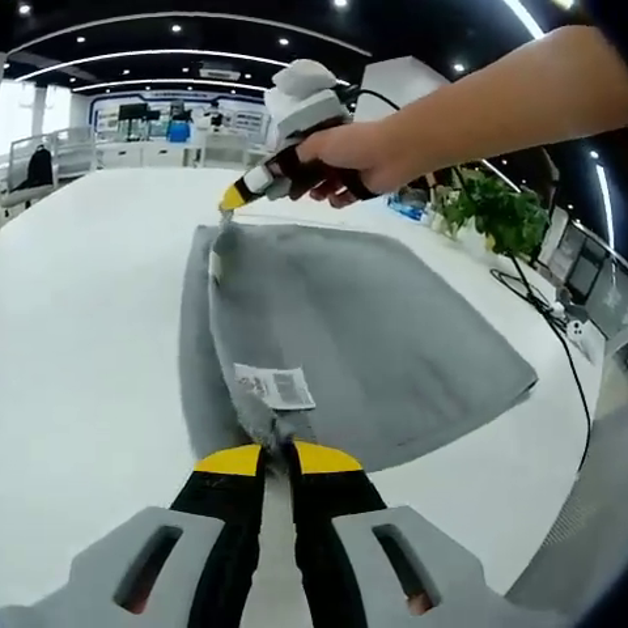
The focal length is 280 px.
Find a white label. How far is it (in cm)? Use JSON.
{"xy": [281, 389], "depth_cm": 16.4}
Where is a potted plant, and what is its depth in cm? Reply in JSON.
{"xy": [512, 219], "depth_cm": 57.8}
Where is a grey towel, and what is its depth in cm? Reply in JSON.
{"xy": [407, 369], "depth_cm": 21.0}
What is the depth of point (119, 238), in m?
0.30
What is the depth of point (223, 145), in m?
2.25
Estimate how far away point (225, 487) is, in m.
0.07
